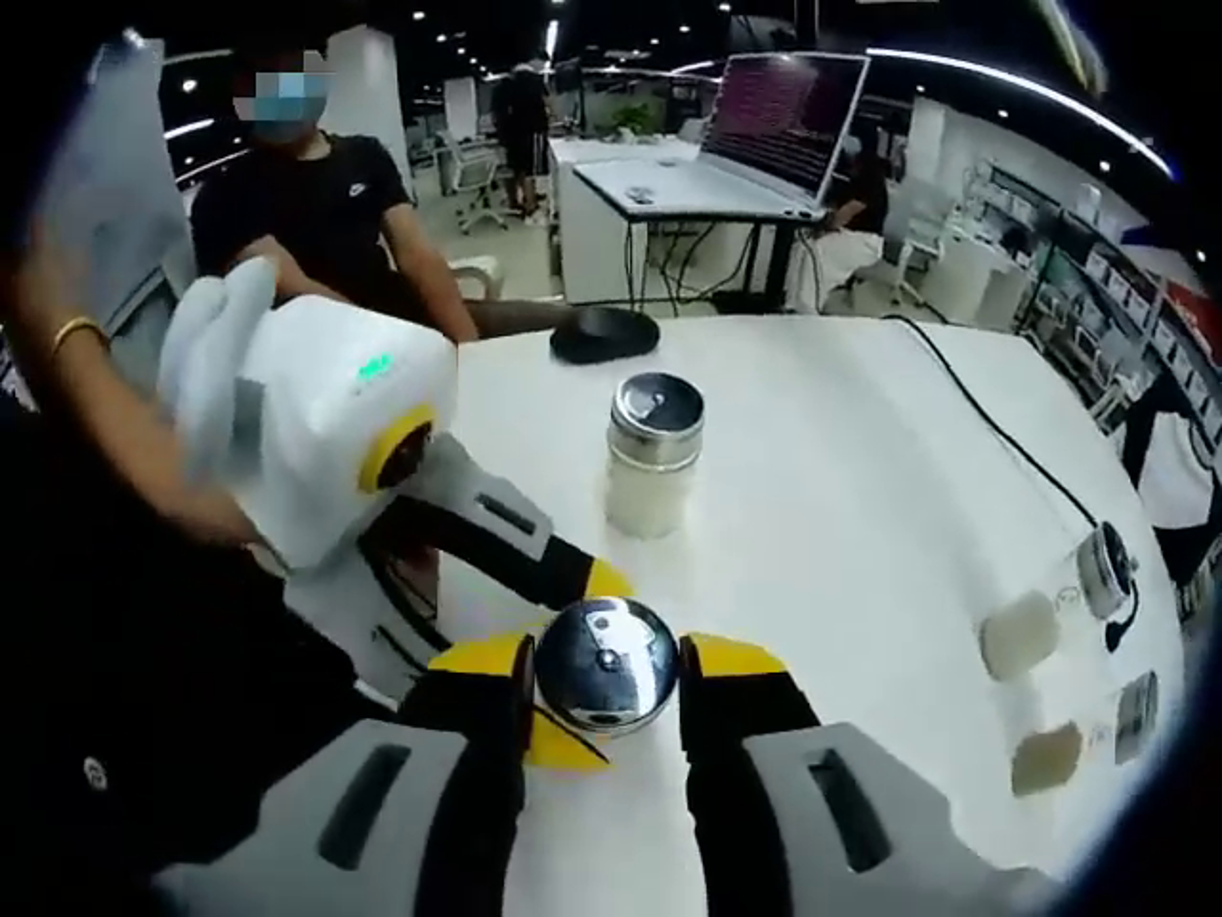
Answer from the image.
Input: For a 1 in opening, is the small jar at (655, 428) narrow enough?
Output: no
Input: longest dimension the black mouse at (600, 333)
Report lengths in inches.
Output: Best guess, 3.9 in.
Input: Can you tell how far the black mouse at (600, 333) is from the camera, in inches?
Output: Estimated at 13.9 in.
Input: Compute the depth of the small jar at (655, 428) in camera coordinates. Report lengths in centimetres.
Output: It's 17.3 cm away.
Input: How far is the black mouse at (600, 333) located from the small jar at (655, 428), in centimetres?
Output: approx 20.7 cm
